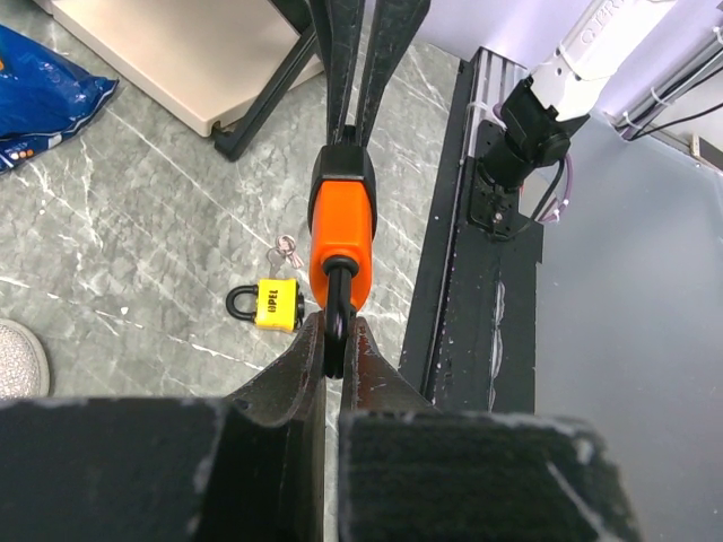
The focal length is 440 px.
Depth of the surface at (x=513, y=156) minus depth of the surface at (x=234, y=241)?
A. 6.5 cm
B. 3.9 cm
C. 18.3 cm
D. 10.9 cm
D

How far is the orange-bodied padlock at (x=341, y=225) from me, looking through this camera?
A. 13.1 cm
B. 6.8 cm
A

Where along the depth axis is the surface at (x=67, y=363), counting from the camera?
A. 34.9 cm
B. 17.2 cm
A

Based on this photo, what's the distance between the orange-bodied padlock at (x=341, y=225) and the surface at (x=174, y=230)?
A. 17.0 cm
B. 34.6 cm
B

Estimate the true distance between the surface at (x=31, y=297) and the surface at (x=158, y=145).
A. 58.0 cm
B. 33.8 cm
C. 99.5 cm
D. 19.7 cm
D

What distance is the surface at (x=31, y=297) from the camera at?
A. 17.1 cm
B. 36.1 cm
B

